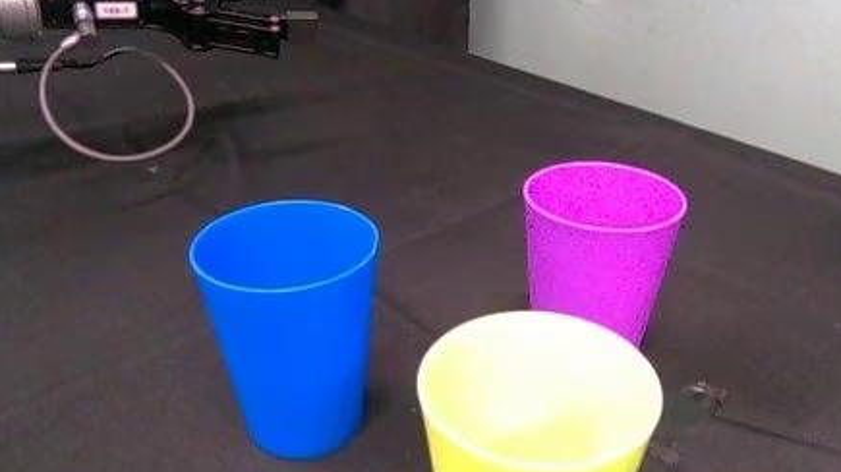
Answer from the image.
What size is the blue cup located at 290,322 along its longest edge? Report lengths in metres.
0.095 metres
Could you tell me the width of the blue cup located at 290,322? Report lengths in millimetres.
53 millimetres
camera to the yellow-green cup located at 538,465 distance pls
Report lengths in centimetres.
17.3 centimetres
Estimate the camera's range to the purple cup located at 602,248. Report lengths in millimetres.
277 millimetres
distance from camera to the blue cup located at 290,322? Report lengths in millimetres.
240 millimetres
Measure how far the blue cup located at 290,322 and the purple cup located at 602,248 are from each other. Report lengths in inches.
4.5 inches
